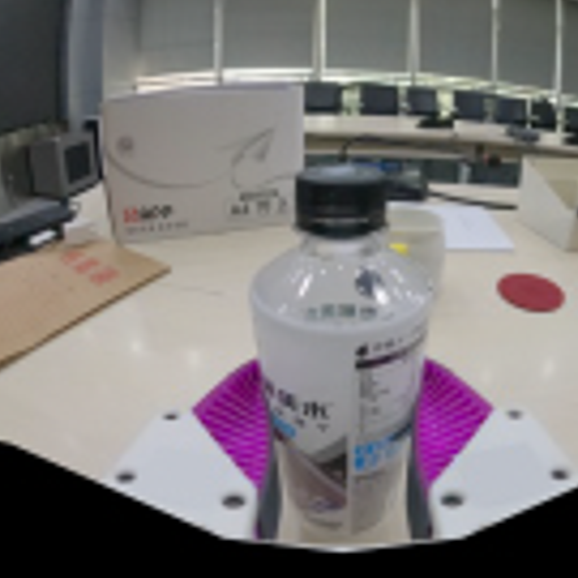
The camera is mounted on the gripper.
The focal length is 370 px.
Kindly provide the distance between the surface at (x=374, y=14) and the surface at (x=44, y=306). Reply in plain English.
=> As the crow flies, the surface at (x=374, y=14) to the surface at (x=44, y=306) is 541 cm.
What is the direct line distance between the surface at (x=503, y=79) and the surface at (x=83, y=366)? Reply in plain English.
=> The distance separating the surface at (x=503, y=79) and the surface at (x=83, y=366) is roughly 619 cm.
Can you tell if the surface at (x=190, y=199) is closer to the camera than the surface at (x=83, y=366)? Return a boolean.
=> false
